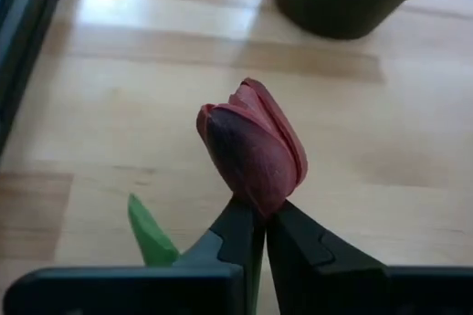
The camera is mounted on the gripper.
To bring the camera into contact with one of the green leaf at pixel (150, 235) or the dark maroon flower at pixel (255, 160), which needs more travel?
The green leaf.

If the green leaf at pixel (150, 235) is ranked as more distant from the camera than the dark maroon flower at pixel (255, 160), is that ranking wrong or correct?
Correct.

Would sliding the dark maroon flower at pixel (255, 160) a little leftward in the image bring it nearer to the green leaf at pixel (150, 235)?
Yes.

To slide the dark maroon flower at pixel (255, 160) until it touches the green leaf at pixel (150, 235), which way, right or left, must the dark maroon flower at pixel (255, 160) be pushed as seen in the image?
Left.

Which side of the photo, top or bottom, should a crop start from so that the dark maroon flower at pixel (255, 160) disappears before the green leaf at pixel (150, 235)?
Top.

